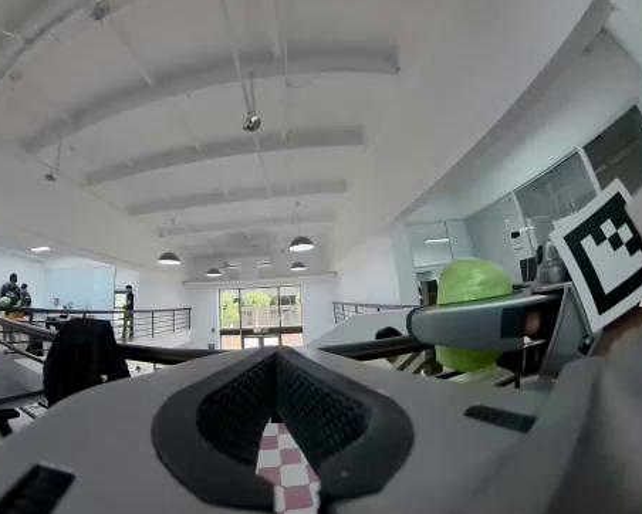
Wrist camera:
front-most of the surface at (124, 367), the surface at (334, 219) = surface at (124, 367)
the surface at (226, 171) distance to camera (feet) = 11.9
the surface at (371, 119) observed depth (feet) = 10.0
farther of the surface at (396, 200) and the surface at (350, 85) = surface at (396, 200)
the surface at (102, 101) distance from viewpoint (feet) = 4.6
